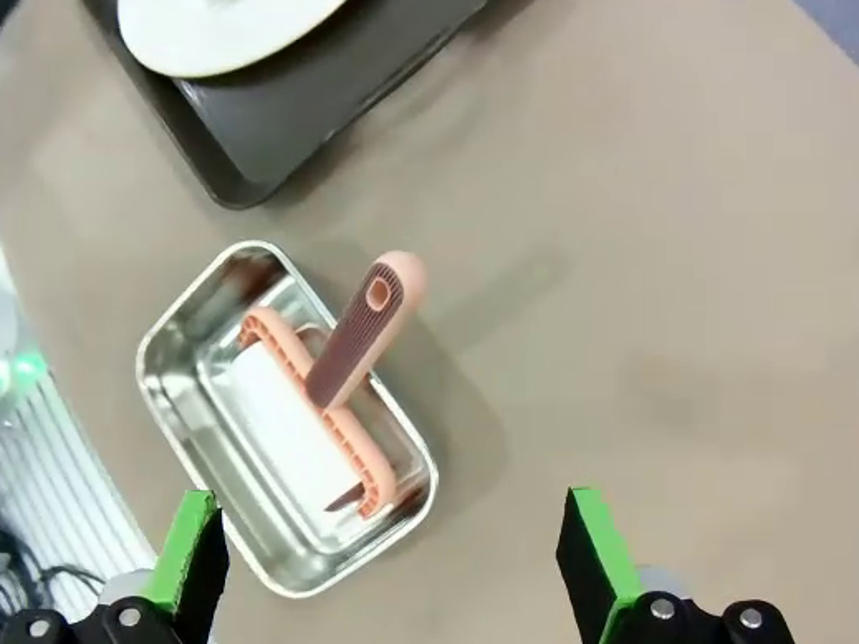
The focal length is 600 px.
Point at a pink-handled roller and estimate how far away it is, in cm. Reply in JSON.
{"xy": [389, 295], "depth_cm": 23.9}
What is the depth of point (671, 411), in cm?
30.9
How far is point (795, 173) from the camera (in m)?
0.286
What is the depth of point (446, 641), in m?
0.345
